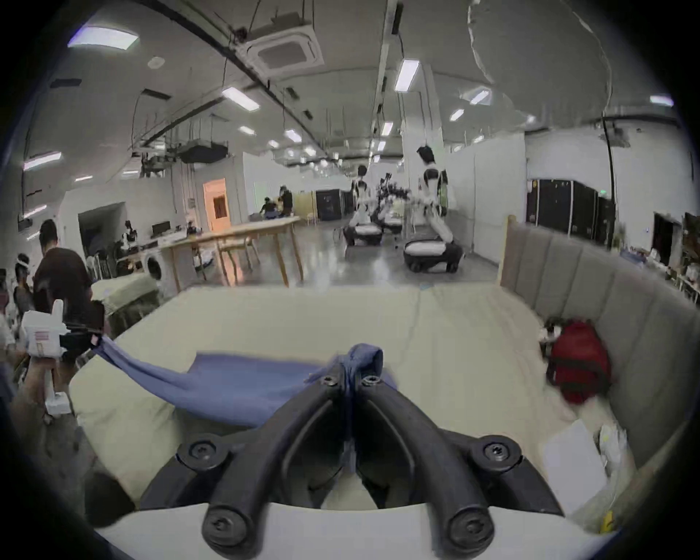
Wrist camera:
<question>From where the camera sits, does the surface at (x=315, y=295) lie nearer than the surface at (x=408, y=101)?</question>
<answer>Yes</answer>
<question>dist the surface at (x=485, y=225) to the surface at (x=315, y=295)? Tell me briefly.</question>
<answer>Approximately 2.71m.</answer>
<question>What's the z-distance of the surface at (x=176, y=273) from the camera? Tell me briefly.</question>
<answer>Around 2.06m.</answer>
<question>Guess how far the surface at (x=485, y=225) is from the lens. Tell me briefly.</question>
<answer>It's about 2.49m away.</answer>
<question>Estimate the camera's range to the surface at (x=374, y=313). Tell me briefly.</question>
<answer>It's roughly 0.82m from the lens.</answer>
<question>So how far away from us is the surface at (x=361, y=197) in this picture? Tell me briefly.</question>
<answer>3.53m or so.</answer>
